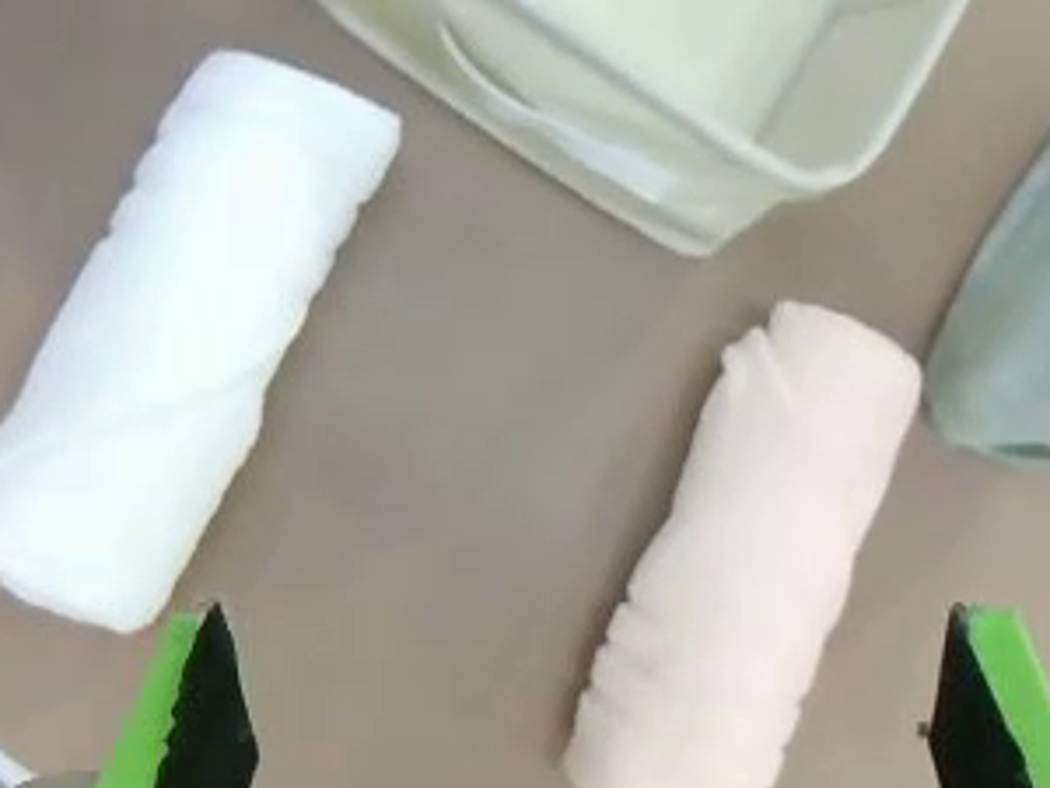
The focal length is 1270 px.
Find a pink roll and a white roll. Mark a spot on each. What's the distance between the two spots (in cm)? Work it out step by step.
Pink roll: at (708, 667), depth ≈ 47.9 cm
White roll: at (124, 439), depth ≈ 41.6 cm
Gap in the image plane ≈ 22.7 cm
Depth gap = 47.9 - 41.6 = 6.3 cm
Distance = √(gap in the image plane² + depth gap²) = √(22.7² + 6.3²) = 23.6 cm
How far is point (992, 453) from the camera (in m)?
0.563
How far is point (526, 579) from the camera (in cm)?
51.8
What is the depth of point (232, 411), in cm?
44.3
